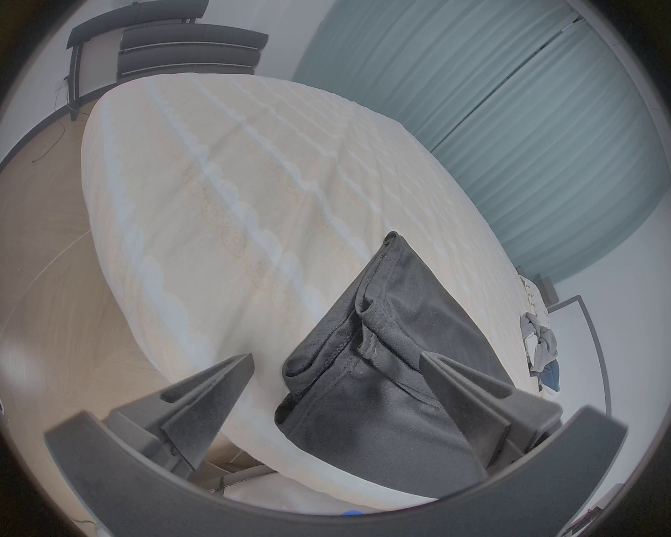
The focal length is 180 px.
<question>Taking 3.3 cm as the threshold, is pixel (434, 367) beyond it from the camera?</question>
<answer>yes</answer>
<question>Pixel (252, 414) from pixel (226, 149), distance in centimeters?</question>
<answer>About 21.3 cm.</answer>
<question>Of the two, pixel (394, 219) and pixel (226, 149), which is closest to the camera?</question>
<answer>Looks like pixel (226, 149).</answer>
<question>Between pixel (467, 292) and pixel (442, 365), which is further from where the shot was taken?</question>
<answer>That's pixel (467, 292).</answer>
